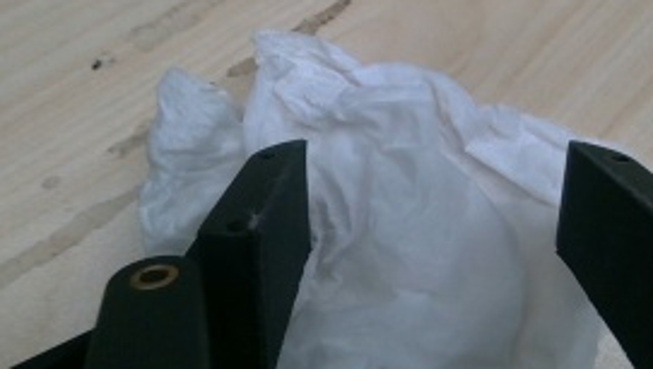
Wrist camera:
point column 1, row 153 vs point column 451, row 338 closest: point column 451, row 338
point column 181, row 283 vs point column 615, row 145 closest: point column 181, row 283
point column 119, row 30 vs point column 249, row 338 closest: point column 249, row 338
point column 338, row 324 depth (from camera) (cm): 9.1
